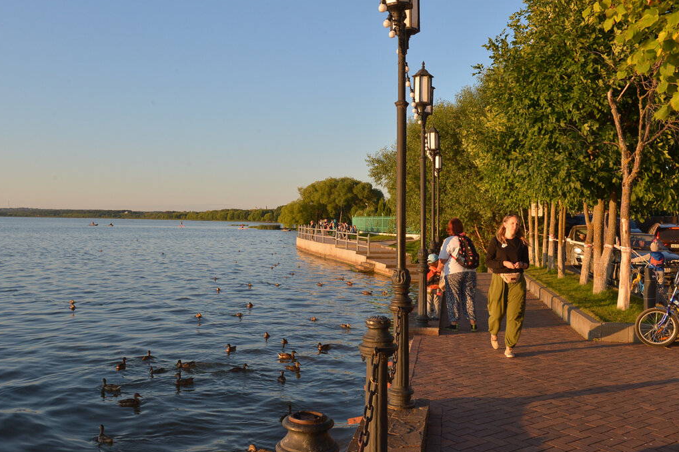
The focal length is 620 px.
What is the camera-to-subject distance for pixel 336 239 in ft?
152

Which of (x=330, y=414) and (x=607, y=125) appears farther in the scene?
(x=607, y=125)

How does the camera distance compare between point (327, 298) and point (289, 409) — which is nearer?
point (289, 409)

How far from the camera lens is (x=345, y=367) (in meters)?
11.9

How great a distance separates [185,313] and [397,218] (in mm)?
15686

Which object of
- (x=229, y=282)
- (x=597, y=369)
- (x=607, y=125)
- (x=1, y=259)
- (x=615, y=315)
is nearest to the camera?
(x=597, y=369)

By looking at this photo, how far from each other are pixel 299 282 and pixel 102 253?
36.1m

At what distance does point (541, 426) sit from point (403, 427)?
1.48 meters

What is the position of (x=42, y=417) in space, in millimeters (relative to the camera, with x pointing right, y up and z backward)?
(-4450, -2872, -9185)

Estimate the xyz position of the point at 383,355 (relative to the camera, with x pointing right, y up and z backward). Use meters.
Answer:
(0.30, -0.89, -4.29)

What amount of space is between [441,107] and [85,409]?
31298 millimetres

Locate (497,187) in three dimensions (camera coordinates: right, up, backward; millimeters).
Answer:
(4875, 1187, -19459)

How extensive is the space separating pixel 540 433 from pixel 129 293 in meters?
23.0

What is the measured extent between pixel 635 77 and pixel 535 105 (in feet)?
9.63

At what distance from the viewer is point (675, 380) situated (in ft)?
26.1

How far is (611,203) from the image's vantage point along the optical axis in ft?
50.7

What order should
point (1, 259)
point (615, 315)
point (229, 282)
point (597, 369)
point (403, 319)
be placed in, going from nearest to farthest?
point (403, 319)
point (597, 369)
point (615, 315)
point (229, 282)
point (1, 259)

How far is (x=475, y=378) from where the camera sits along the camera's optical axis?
26.2 feet

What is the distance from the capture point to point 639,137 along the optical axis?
473 inches

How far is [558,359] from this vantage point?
9.21 metres

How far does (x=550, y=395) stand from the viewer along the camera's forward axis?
23.8ft

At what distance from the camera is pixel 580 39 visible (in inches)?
525

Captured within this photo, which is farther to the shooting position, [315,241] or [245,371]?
[315,241]
